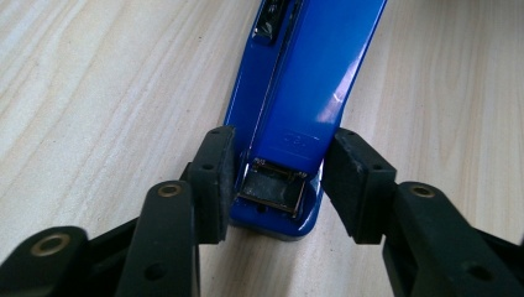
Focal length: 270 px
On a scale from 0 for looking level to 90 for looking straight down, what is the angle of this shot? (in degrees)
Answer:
69 degrees
